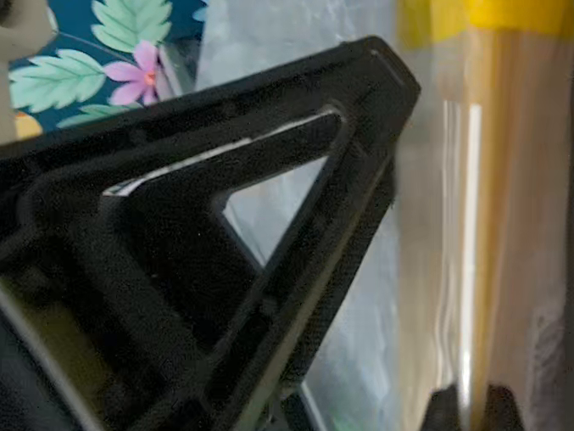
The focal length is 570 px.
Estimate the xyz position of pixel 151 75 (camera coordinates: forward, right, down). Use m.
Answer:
(0.481, -0.099, -0.105)

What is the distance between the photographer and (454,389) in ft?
0.296

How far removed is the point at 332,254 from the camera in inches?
4.25

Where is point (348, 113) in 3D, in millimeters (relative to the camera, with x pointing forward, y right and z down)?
(111, 12, -18)

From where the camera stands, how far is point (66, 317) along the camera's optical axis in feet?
0.343

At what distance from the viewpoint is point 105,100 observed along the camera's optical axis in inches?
19.11

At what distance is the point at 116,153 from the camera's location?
0.111 meters

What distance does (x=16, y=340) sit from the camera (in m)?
0.097

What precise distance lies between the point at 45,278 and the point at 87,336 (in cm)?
1.0

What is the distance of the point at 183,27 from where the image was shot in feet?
1.501

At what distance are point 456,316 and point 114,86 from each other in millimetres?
430

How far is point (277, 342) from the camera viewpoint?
10.3 cm

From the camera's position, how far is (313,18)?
0.238 metres

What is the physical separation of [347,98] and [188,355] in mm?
49

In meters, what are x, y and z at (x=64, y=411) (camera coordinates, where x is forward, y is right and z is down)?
(0.096, -0.027, 0.023)
